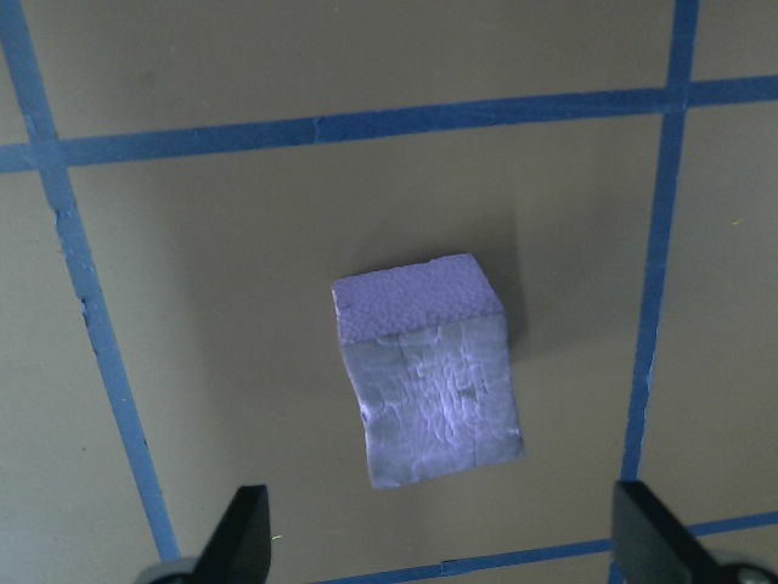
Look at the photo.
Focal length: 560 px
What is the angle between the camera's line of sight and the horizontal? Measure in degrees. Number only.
67
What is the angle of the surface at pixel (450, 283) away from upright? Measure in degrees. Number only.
3
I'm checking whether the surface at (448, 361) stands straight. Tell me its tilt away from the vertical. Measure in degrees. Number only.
86
